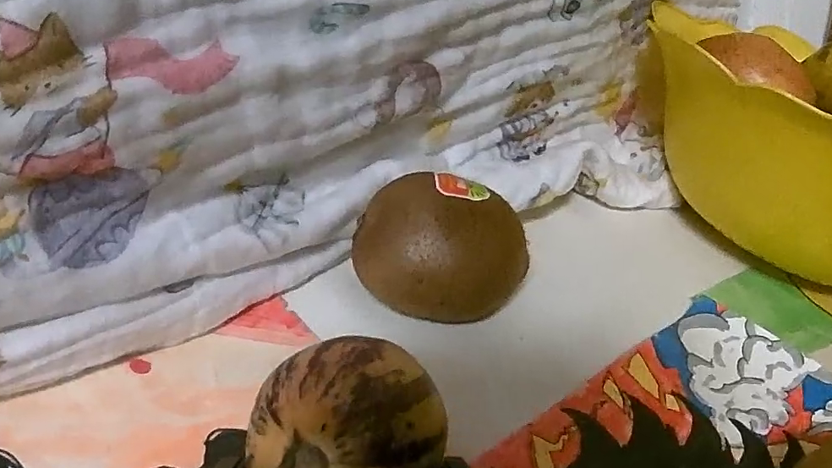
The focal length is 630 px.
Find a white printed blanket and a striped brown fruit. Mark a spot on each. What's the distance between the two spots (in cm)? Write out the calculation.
White printed blanket: at (51, 48), depth ≈ 14.1 cm
Striped brown fruit: at (347, 437), depth ≈ 13.0 cm
Offset in the image plane ≈ 12.3 cm
Depth offset = 14.1 - 13.0 = 1.1 cm
Straight-line distance = sqrt(offset in the image plane^2 + depth offset^2) = sqrt(12.3^2 + 1.1^2) = 12.3 cm
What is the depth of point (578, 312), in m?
0.244
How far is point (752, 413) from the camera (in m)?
0.194
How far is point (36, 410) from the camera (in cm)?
18.5
